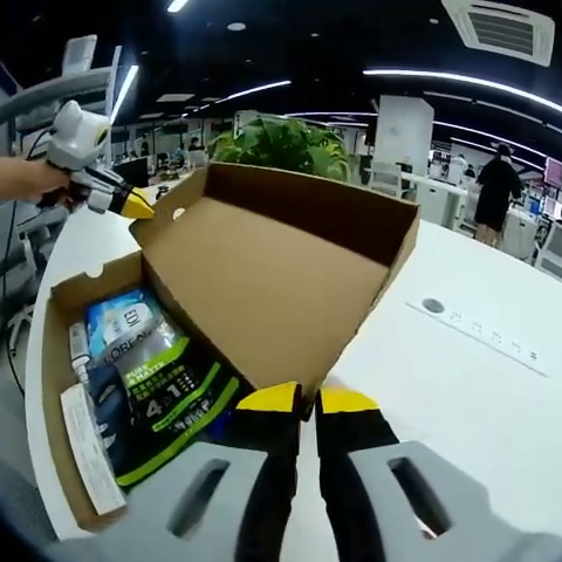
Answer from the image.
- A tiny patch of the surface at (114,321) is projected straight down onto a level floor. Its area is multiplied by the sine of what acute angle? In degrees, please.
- 82°
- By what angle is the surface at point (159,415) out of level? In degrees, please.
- 10°
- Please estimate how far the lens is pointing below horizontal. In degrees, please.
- 32°
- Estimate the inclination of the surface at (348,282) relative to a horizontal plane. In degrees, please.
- 27°
